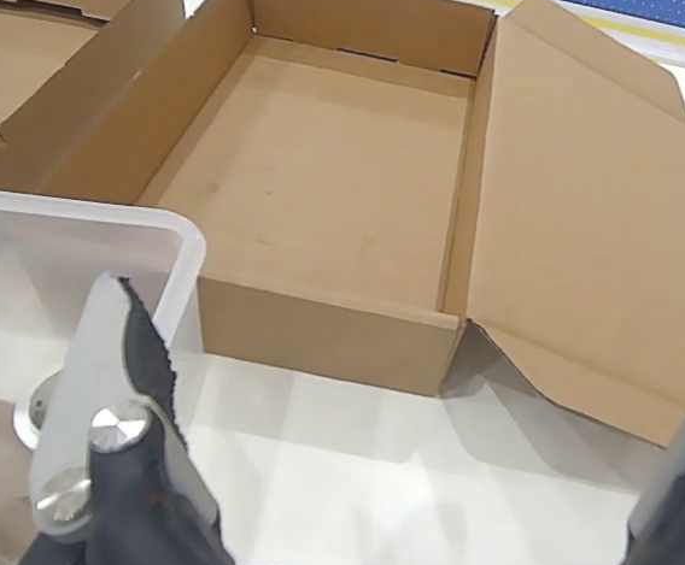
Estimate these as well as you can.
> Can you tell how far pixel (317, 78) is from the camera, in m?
Approximately 0.475 metres.
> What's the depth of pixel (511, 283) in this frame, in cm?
27.7 centimetres.
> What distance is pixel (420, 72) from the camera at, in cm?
Close to 48.9 centimetres.
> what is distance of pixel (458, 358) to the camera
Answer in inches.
Its depth is about 12.6 inches.
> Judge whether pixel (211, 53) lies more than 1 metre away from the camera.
no
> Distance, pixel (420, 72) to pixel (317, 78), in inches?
Roughly 3.5 inches.
